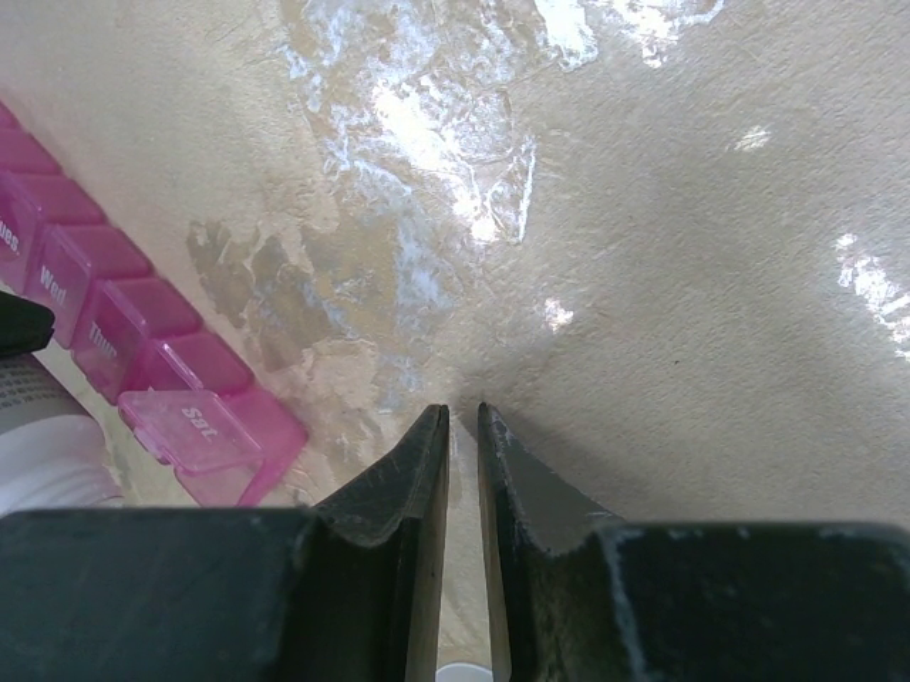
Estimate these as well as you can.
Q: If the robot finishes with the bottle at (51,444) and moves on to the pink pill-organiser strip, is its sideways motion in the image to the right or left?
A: Right
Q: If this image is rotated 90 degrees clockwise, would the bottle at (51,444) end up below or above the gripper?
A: Above
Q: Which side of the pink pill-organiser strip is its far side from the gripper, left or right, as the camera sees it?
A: Left
